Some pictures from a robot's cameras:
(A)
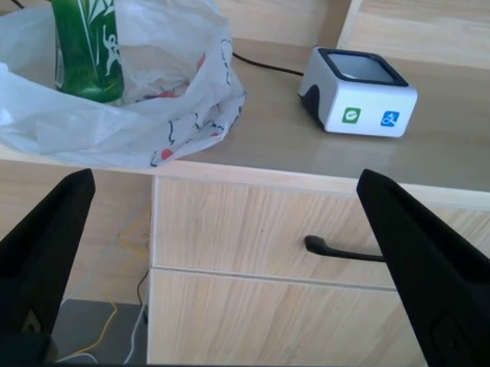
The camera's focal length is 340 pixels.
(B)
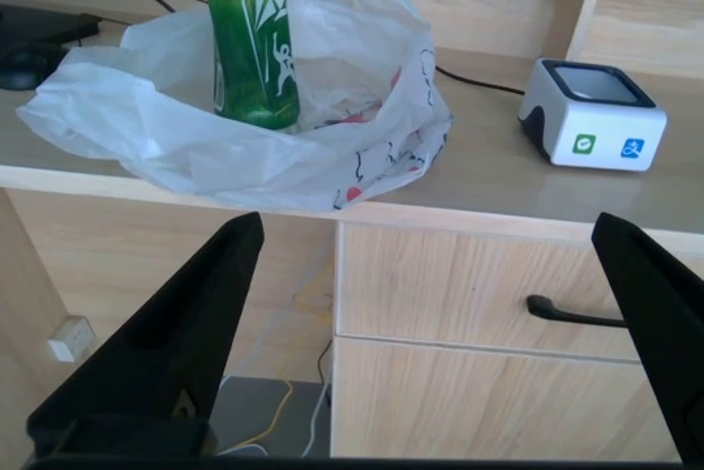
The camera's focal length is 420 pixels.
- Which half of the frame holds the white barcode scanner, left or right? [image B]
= right
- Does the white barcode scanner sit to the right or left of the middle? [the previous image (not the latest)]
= right
